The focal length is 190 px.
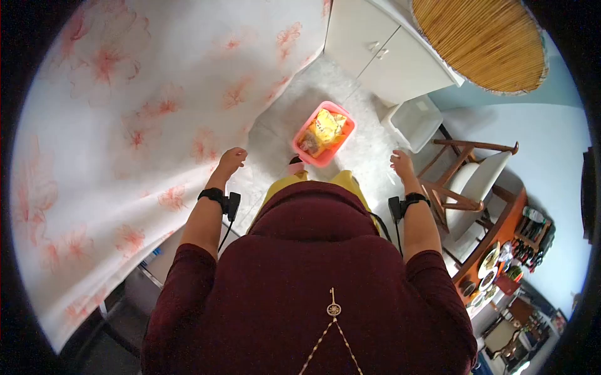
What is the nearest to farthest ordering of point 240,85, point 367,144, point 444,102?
point 240,85
point 444,102
point 367,144

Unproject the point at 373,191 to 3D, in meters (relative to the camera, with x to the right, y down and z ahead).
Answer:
(0.506, -0.025, 1.321)

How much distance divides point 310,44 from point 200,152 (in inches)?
30.41

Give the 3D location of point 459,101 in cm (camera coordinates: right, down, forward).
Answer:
(93.3, -56.5, 76.0)

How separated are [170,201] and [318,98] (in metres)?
1.072

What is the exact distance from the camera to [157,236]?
0.605 metres

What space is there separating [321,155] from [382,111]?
549 millimetres

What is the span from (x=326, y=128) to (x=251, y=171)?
1.943ft

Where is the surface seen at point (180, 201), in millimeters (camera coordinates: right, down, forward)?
(-572, 27, 763)

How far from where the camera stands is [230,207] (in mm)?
461

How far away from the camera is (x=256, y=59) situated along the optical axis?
0.525m

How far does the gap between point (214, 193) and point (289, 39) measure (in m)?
0.664

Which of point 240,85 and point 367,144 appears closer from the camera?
point 240,85

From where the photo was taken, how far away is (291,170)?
1.325 meters

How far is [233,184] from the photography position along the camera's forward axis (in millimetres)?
1310

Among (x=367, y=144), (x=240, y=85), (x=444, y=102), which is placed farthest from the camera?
(x=367, y=144)

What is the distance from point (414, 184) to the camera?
49.4cm

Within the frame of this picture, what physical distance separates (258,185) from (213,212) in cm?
97.2

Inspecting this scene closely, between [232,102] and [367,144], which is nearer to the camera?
[232,102]

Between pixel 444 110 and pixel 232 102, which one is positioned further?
pixel 444 110

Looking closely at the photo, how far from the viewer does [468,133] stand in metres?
0.903

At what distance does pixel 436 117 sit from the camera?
0.999m

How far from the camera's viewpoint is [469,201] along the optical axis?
0.655 metres
